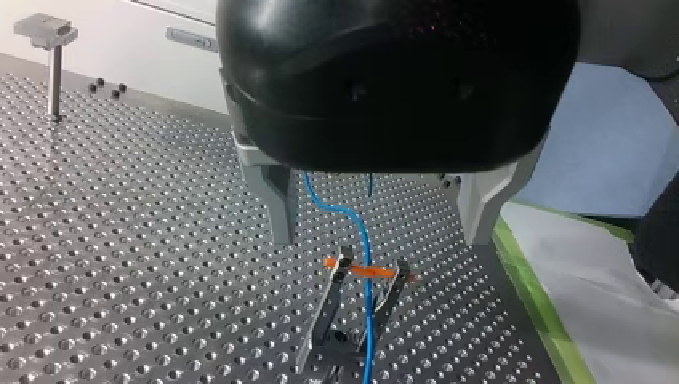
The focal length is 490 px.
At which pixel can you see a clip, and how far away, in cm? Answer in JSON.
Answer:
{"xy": [335, 295], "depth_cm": 19.8}

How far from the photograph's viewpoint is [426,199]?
697 mm

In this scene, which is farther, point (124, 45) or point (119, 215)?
point (124, 45)

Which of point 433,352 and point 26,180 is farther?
point 26,180

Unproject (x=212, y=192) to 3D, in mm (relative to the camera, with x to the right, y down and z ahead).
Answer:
(-144, -15, 526)

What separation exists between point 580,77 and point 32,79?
3.573 feet

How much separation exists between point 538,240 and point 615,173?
36.1 cm

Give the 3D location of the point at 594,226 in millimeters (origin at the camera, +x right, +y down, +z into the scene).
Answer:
(427, 33, 836)

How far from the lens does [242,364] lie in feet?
1.13

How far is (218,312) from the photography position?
376 millimetres

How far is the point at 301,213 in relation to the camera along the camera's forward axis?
1.792 feet

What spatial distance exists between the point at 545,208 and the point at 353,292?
0.51 metres

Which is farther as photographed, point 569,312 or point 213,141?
point 213,141

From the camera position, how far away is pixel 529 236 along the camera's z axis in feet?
2.31

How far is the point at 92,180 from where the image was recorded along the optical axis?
1.567 feet

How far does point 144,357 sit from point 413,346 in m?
0.21

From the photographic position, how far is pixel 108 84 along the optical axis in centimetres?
68.8

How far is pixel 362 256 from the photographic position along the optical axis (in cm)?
51.1
